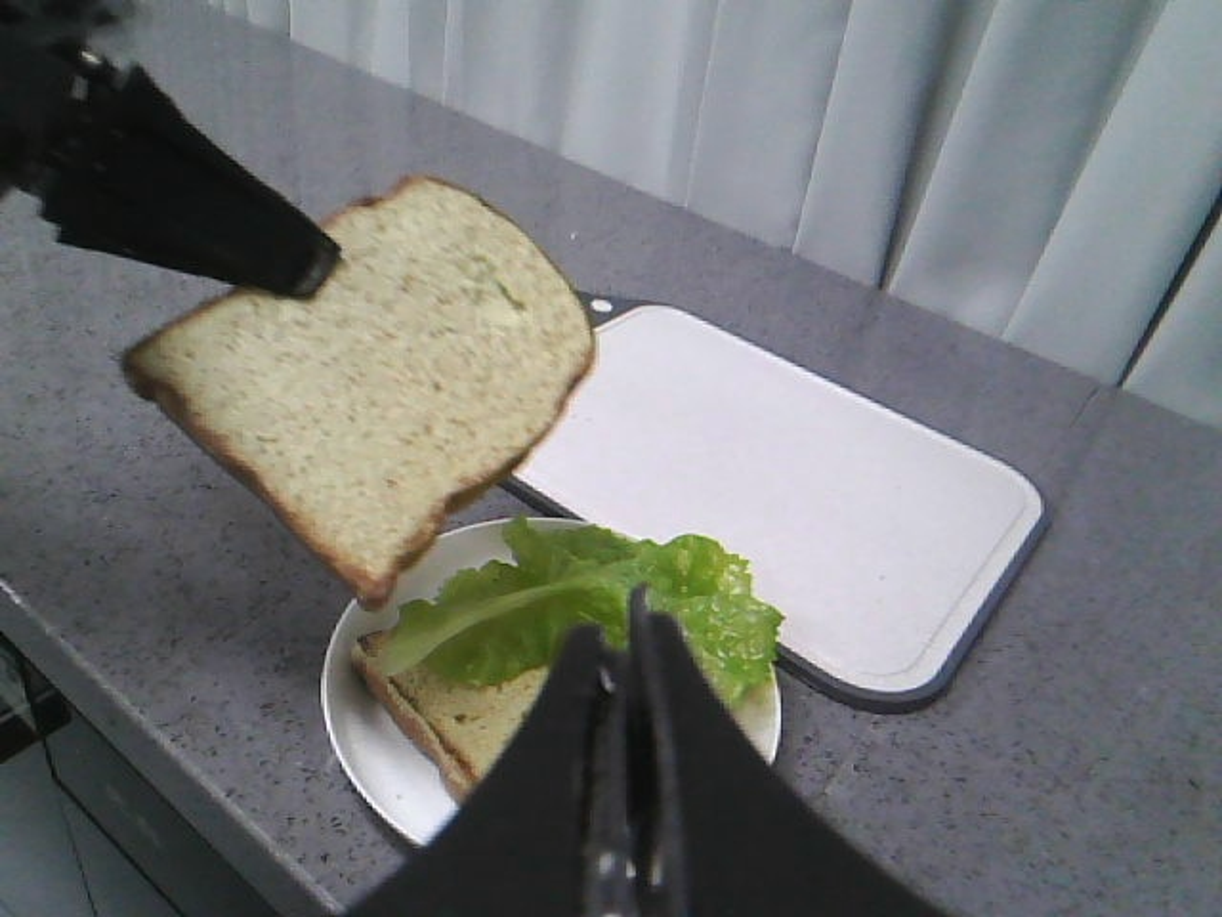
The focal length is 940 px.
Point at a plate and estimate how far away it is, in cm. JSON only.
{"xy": [384, 765], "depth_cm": 35.3}
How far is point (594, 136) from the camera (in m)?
0.905
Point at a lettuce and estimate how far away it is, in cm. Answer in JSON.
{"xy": [499, 621], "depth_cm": 37.0}
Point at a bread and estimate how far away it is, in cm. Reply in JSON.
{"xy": [379, 400], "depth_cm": 30.7}
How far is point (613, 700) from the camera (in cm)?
9.4
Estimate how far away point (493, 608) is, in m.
0.364
